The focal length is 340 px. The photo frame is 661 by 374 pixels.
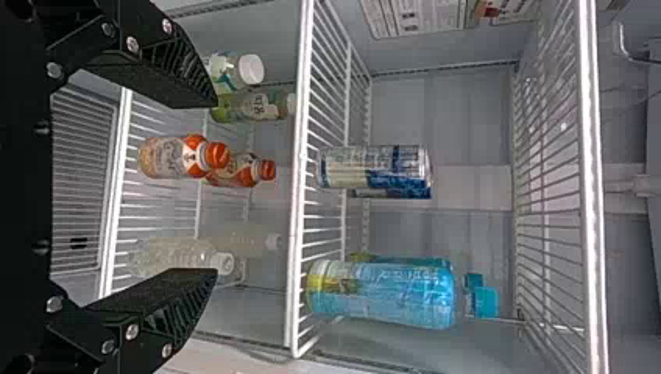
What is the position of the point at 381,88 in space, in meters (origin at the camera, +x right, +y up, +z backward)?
(0.096, 0.207, -0.717)

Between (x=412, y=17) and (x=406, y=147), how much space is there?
0.235 metres

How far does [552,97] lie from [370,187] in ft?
0.805

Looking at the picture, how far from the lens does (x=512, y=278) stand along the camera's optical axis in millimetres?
609

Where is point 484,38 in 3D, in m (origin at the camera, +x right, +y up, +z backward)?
(0.241, 0.240, -0.548)

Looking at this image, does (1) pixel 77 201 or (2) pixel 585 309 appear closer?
(2) pixel 585 309

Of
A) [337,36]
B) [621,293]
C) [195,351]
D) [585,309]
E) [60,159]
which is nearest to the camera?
[585,309]

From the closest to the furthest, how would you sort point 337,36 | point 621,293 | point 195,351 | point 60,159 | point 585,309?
point 585,309, point 195,351, point 337,36, point 621,293, point 60,159

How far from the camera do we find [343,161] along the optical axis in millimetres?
405

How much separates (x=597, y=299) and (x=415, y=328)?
0.290 m

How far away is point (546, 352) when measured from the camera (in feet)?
1.423

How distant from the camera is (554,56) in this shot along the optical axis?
1.316ft

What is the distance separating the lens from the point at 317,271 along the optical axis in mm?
390

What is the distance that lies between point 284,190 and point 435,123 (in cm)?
34.4

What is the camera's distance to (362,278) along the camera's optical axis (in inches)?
14.72

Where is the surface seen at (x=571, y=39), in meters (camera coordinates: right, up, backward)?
(0.243, 0.151, -0.346)

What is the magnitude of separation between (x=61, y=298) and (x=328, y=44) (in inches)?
17.48

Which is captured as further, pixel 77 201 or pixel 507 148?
pixel 77 201

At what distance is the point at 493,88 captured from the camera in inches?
25.78

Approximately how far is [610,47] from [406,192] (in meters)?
0.260

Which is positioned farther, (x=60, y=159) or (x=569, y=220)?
(x=60, y=159)

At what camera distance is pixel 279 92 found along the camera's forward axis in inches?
23.97

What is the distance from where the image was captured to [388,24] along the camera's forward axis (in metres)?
0.523
